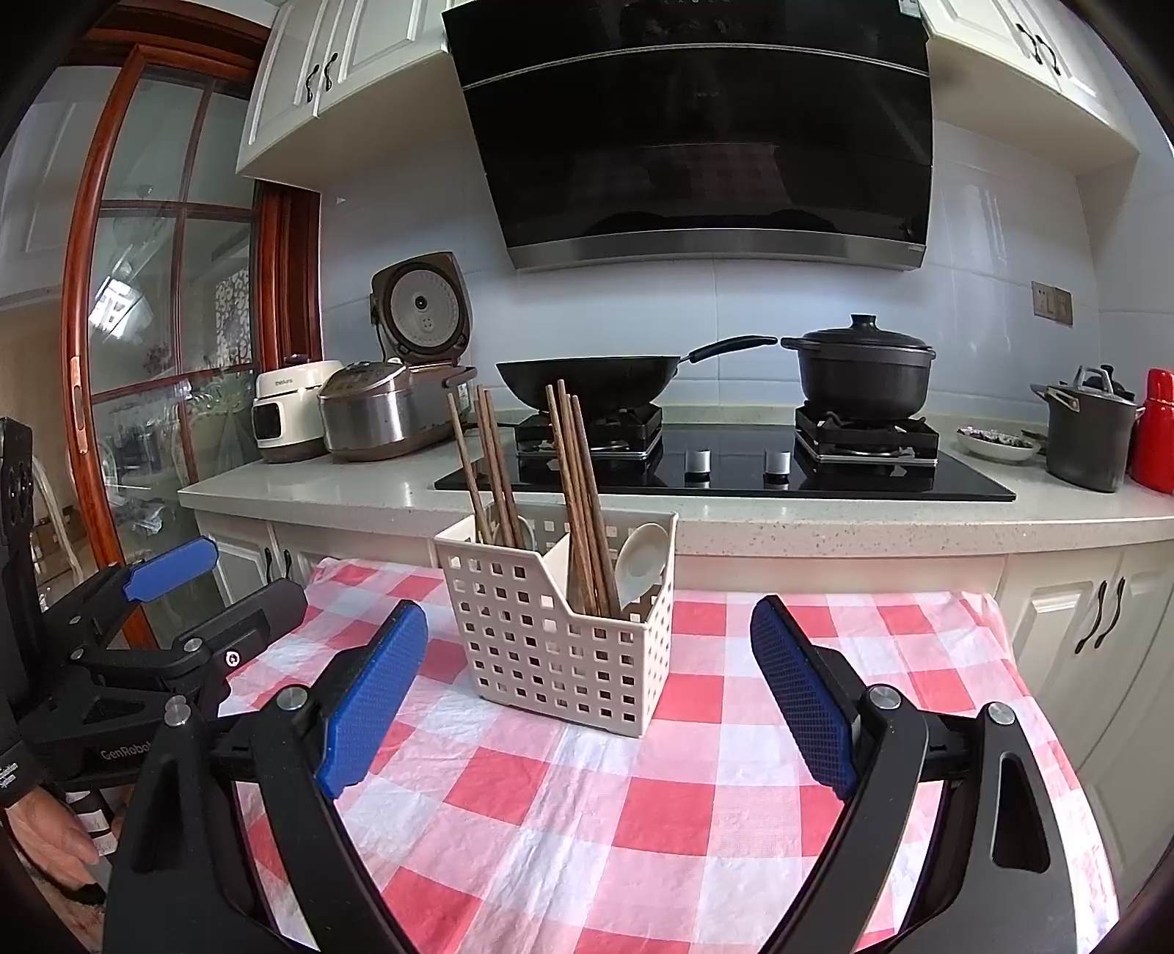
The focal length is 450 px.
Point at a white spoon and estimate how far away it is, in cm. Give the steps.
Position in the image: (643, 558)
Opposite edges: (618, 602), (660, 526)
Span in the image = √((660 - 618)² + (602 - 526)²) = 87 px
Actual span ≈ 6.4 cm
Depth = focal length · actual span / span in the image = 450 · 6.4 / 87 = 33.1 cm
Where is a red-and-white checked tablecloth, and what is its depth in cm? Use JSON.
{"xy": [661, 808], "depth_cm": 22.9}
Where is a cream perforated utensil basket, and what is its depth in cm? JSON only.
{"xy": [558, 639], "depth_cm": 28.3}
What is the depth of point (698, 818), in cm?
21.8
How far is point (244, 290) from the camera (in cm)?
103.4
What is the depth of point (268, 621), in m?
0.12
